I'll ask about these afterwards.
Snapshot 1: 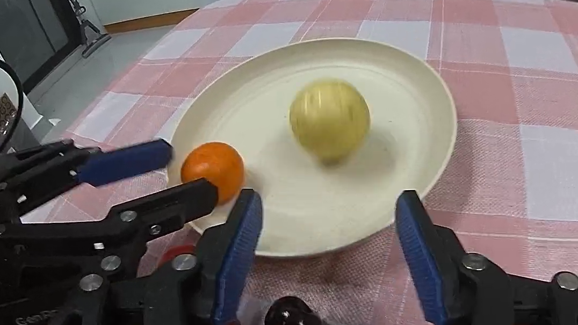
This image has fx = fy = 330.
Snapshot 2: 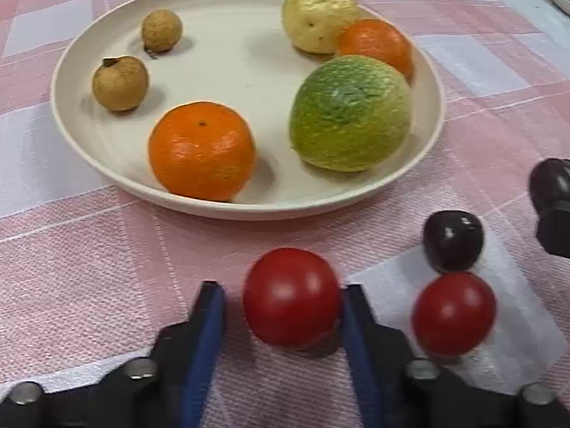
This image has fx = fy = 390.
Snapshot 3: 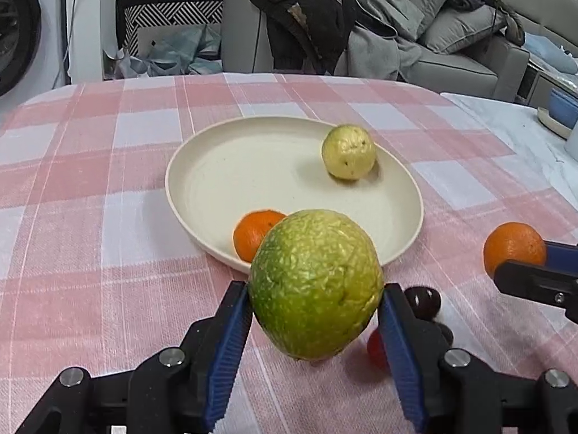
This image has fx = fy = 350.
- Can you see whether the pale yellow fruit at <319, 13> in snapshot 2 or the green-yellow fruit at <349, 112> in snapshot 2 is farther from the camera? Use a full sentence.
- Comparing the pale yellow fruit at <319, 13> in snapshot 2 with the green-yellow fruit at <349, 112> in snapshot 2, the object at greater depth is the pale yellow fruit.
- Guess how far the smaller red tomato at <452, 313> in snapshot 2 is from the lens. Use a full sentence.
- The range from the camera to the smaller red tomato at <452, 313> in snapshot 2 is 0.110 metres.
